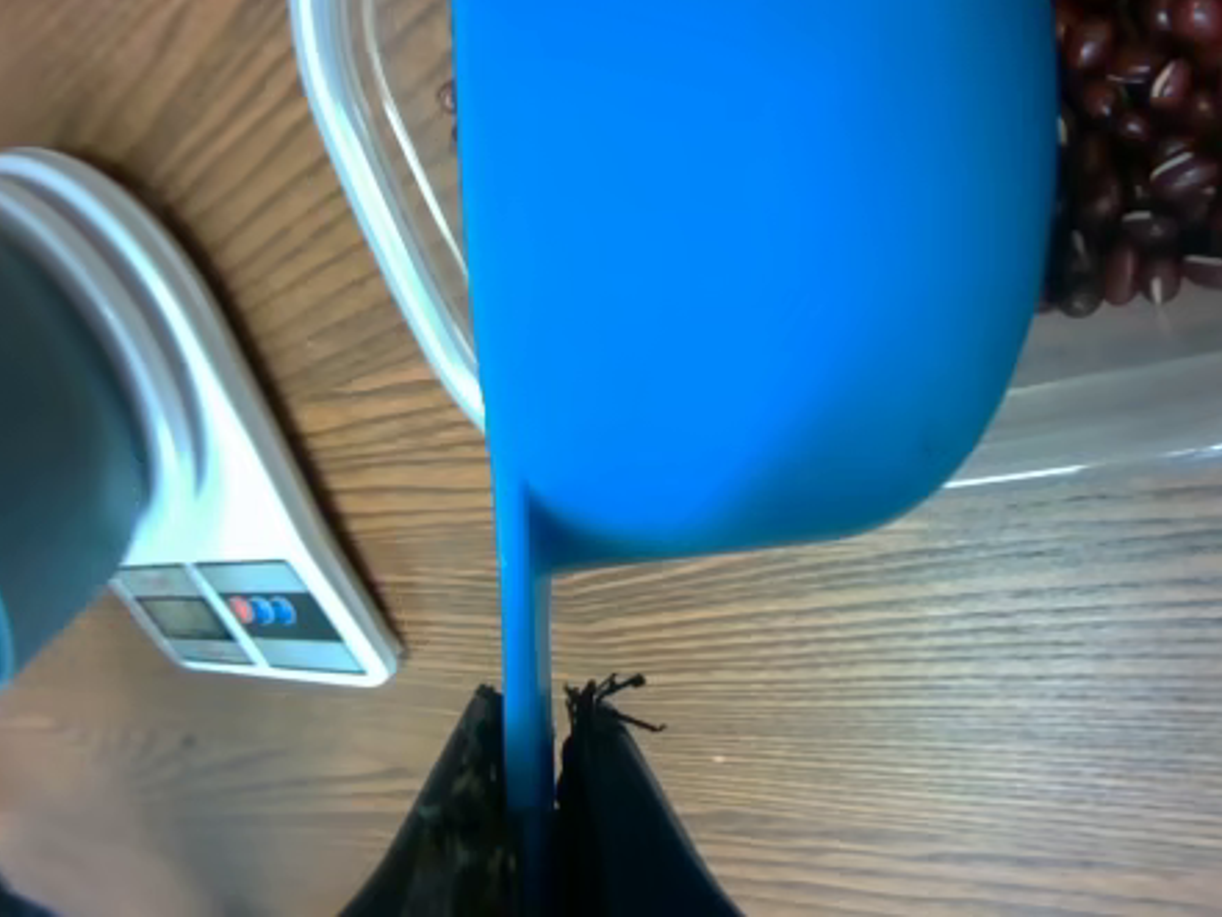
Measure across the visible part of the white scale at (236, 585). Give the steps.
True size ≈ 21.6 cm
Edges: (6, 153), (288, 677)
Size in the image = sqrt((288 - 6)^2 + (677 - 153)^2) = 595 px
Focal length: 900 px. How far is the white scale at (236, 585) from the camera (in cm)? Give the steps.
Depth = focal length * true size / size in the image = 900 * 21.6 / 595 = 32.7 cm
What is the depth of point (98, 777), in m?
0.602
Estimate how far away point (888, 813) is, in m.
0.244
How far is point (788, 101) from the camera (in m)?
0.080
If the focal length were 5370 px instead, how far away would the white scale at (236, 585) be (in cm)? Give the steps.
Depth = focal length * true size / size in the image = 5370 * 21.6 / 595 = 194.9 cm
